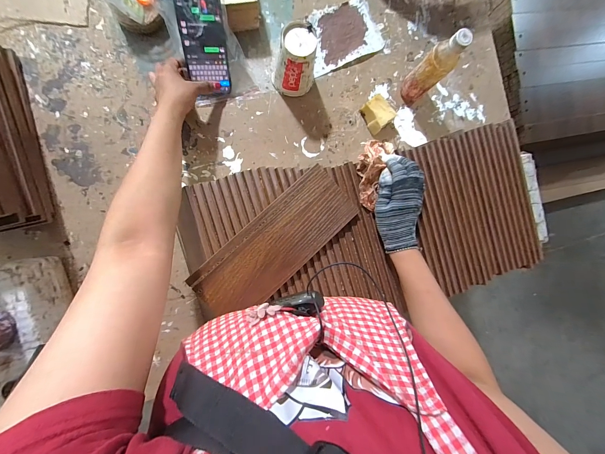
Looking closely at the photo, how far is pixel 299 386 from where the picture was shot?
208 mm

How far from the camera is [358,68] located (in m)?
0.59

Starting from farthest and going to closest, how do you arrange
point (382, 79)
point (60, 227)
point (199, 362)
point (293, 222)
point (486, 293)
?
point (486, 293) → point (382, 79) → point (60, 227) → point (293, 222) → point (199, 362)

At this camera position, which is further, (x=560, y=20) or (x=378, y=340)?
(x=560, y=20)

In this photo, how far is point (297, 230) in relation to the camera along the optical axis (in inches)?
17.34

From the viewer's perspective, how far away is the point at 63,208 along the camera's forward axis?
1.596 ft

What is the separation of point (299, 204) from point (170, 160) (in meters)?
0.21

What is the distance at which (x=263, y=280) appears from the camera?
1.414ft

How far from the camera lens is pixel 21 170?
43.2cm

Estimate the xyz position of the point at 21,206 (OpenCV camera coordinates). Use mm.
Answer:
(-450, -34, 410)

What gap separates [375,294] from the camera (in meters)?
0.48

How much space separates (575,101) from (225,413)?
187.1 centimetres

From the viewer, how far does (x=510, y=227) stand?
0.53 metres

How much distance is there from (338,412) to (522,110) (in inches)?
63.56

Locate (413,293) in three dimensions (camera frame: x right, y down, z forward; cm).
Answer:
(18.2, 10.9, 42.0)

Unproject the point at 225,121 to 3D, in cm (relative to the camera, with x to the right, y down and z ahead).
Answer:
(-16.3, -22.4, 54.5)

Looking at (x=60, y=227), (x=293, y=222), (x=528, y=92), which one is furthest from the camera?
(x=528, y=92)

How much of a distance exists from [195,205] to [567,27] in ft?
6.60

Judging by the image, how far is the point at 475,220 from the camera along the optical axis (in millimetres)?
520

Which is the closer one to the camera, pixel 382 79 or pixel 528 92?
pixel 382 79

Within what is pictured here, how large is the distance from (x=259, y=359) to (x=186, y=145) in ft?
1.53

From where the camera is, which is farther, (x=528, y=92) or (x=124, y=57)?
(x=528, y=92)

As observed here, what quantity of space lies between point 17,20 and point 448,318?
0.93 m
